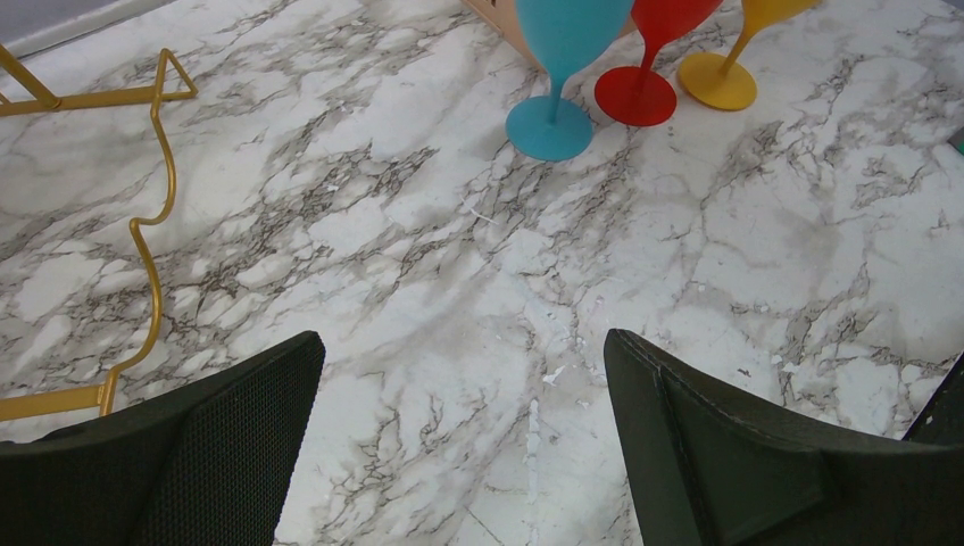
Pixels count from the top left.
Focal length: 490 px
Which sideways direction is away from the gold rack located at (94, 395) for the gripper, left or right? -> right
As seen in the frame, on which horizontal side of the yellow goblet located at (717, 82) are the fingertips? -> left
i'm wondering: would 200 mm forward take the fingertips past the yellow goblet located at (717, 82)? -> no
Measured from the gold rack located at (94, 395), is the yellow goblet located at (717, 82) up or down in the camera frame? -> up
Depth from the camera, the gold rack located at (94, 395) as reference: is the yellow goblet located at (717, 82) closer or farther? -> farther
